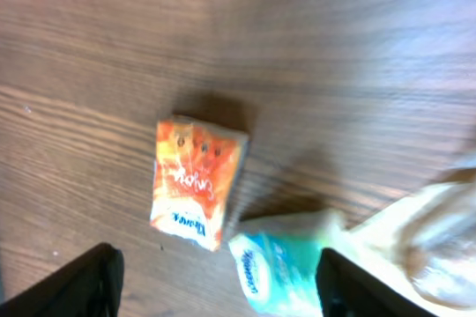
Q: My fingers need to get to the orange pack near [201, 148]. Left or right, up or down, forward or back, by how much each? I need it in centimeters. Number only. Use signs: + is right and up and forward.
A: (-0.8, 0.6, 7.9)
